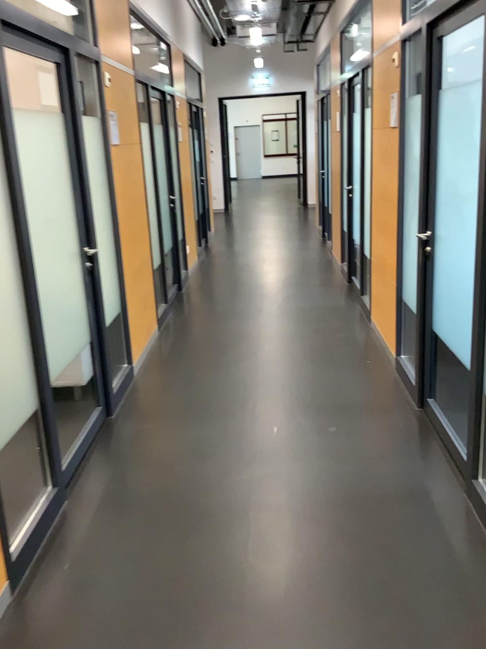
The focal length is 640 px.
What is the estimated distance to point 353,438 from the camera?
133 inches

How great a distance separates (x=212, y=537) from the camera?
2611mm

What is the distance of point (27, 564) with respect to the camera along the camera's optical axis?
8.09 ft

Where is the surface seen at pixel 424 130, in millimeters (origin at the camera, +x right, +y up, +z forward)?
(929, 988, 3255)

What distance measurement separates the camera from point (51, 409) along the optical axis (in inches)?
114

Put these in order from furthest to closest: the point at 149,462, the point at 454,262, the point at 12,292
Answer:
the point at 149,462 > the point at 454,262 > the point at 12,292

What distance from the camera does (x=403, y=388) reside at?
3.88m

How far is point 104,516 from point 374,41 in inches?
137

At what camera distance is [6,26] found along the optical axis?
2.49 m

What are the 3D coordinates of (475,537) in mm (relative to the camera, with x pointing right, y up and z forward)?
(903, -827, 2530)

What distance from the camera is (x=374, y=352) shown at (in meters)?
4.58

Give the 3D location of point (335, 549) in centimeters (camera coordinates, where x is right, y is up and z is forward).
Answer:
(36, -87, 251)

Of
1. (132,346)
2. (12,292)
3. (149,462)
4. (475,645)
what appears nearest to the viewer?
(475,645)

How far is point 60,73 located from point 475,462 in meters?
2.75

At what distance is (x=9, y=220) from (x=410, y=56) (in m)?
2.14

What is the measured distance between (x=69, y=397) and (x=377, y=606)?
6.47ft

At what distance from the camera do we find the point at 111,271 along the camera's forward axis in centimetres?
402

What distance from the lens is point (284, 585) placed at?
7.65 ft

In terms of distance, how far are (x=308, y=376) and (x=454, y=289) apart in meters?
1.50

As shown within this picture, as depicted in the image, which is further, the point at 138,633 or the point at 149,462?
the point at 149,462

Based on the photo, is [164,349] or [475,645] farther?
[164,349]

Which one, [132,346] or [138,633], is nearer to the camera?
[138,633]

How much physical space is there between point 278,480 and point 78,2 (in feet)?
9.67
